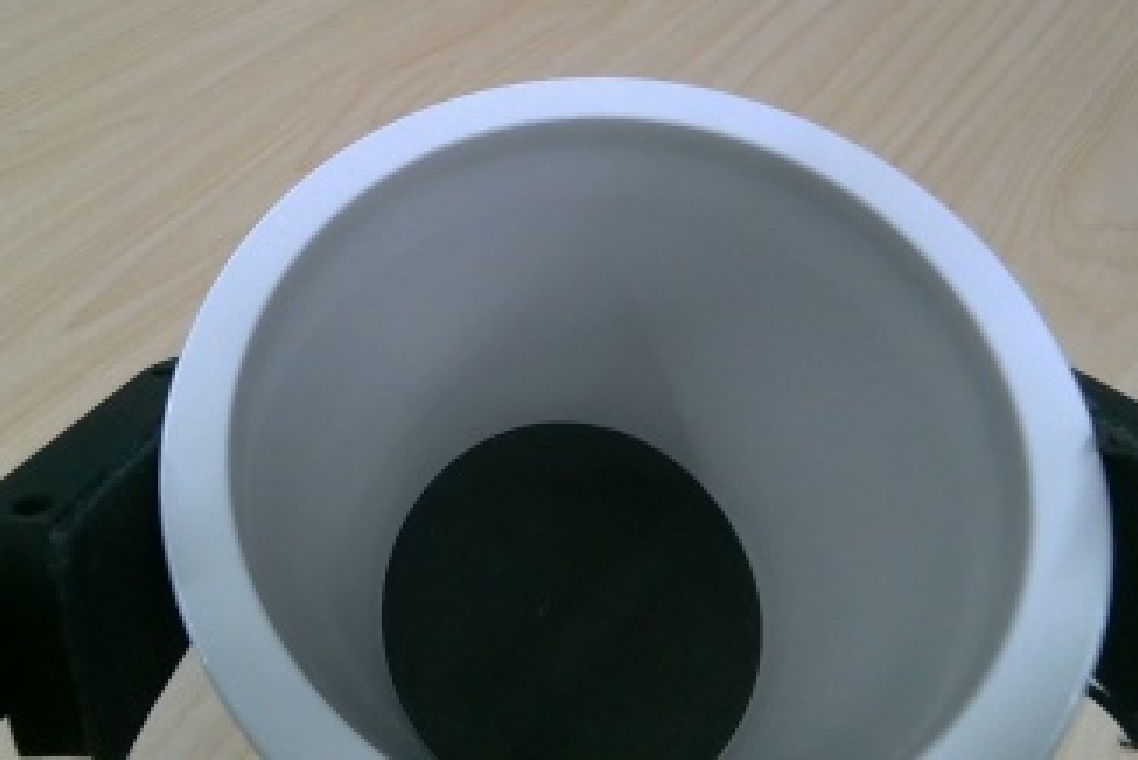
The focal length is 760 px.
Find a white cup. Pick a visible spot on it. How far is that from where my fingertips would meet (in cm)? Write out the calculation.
Where the fingertips would meet: pixel (604, 383), depth ≈ 11.2 cm
White cup: pixel (796, 281), depth ≈ 8.9 cm
Forward = object depth - fingertip depth = 8.9 - 11.2 = -2.3 cm
Right of the fingertips ≈ 2.0 cm
Down from the fingertips ≈ -1.3 cm
Straight-line distance = √(forward² + right² + down²) = √((-2.3)² + 2.0² + (-1.3)²) = 3.3 cm
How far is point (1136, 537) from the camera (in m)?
0.066
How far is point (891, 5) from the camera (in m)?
0.262
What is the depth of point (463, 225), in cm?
9.1
